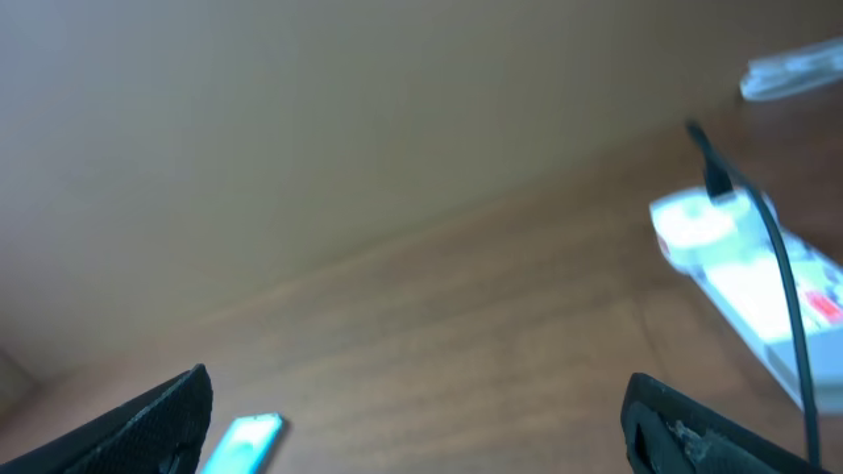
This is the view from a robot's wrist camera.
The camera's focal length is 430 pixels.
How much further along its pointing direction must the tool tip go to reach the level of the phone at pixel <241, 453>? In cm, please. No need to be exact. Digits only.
19
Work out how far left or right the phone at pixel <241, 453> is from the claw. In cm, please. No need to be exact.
left: 16
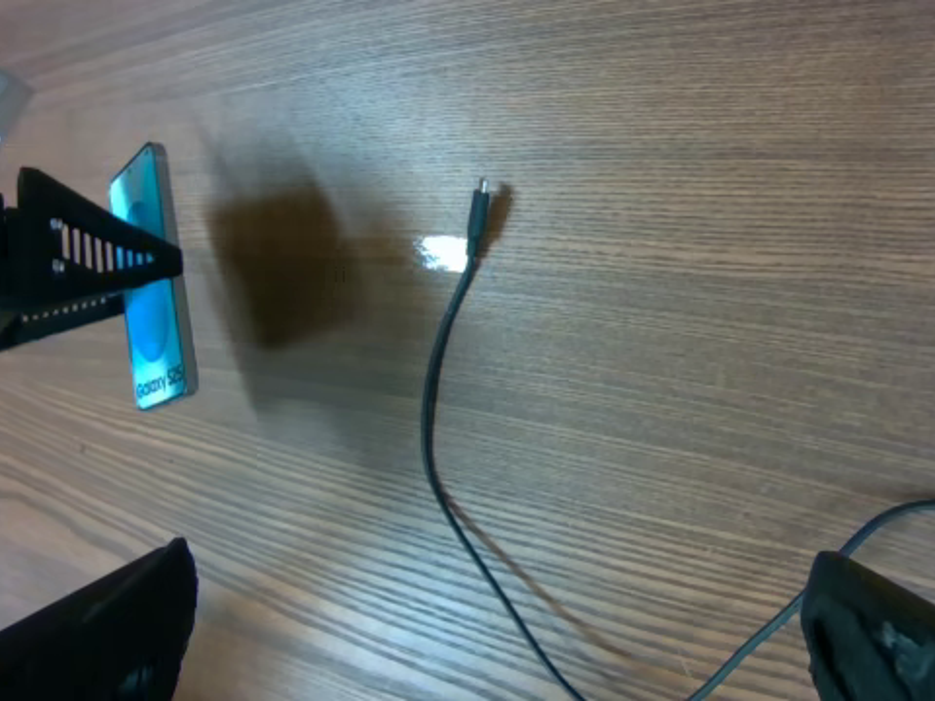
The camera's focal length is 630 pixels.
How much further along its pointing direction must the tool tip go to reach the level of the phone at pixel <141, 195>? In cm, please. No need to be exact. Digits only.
28
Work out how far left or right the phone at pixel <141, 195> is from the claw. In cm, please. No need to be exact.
left: 20
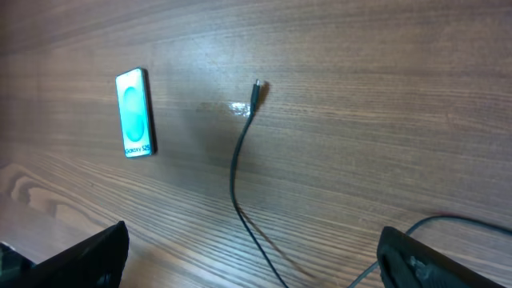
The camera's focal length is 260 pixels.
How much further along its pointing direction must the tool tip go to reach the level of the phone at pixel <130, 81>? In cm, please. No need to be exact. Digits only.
36
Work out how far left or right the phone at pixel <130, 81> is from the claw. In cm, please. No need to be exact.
left: 21
